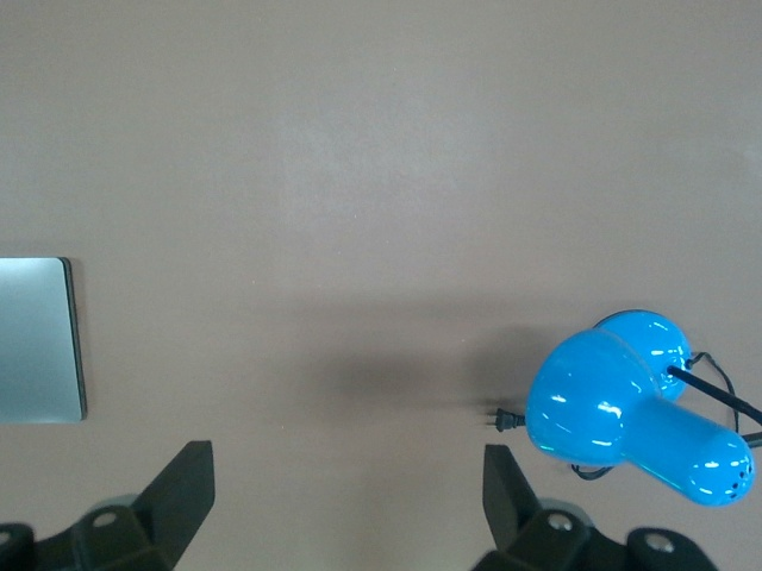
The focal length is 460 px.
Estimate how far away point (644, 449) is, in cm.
31.0
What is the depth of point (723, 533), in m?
0.608
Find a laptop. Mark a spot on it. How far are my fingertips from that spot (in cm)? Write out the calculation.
Where the fingertips would meet: at (353, 454), depth ≈ 16.4 cm
Laptop: at (41, 363), depth ≈ 57.0 cm
Ahead = object depth − fingertip depth = 57.0 − 16.4 = 40.6 cm
Right of the fingertips ≈ -41.8 cm
Down from the fingertips ≈ 3.5 cm
Distance = √(ahead² + right² + down²) = √(40.6² + (-41.8)² + 3.5²) = 58.4 cm
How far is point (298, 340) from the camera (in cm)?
57.4
